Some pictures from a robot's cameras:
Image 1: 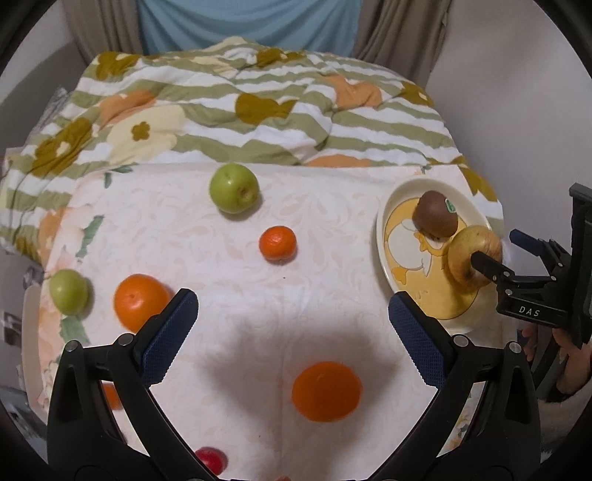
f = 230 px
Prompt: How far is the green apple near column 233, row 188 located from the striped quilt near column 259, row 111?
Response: Around 0.454 meters.

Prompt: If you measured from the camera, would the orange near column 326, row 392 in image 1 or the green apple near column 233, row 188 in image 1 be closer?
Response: The orange.

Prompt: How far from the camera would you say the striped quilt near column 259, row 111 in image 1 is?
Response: Around 0.570 meters.

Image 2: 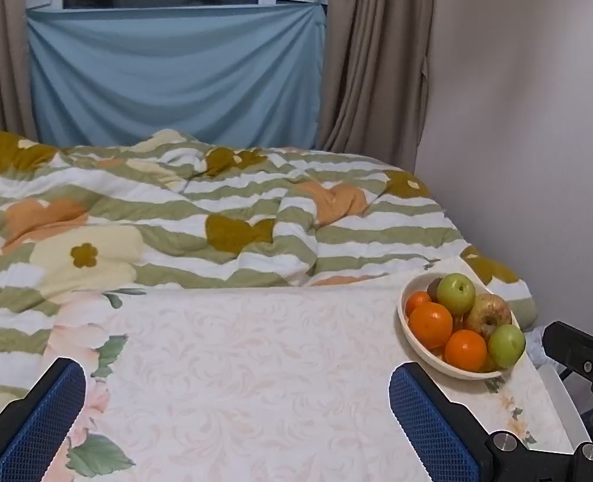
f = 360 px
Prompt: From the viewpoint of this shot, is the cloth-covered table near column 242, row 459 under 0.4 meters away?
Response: Yes.

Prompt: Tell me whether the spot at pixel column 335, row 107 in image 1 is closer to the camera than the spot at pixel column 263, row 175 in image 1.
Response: No.

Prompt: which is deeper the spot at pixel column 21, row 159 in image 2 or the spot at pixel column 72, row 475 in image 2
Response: The spot at pixel column 21, row 159 in image 2.

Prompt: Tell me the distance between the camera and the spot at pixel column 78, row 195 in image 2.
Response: Around 0.846 meters.

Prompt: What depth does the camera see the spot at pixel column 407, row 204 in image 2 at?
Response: Around 1.160 meters.

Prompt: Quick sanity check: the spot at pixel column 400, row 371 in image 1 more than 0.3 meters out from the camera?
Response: No.

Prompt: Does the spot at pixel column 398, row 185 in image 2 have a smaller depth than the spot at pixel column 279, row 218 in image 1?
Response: No.

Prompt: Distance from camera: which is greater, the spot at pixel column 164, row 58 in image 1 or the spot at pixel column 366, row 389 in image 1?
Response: The spot at pixel column 164, row 58 in image 1.

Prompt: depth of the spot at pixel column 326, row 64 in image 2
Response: Around 1.408 meters.

